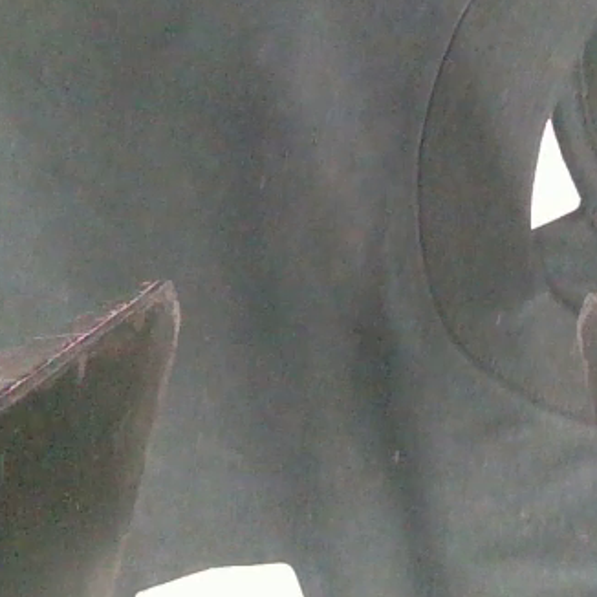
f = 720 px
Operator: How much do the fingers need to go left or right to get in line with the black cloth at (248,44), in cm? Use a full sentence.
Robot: Laterally, the black cloth at (248,44) lies away from the gripper tips by 3 centimetres to the left.
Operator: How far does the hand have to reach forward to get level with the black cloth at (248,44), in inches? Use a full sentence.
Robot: In the pointing direction, the distance still to close between the jaws and the black cloth at (248,44) is 2 inches.
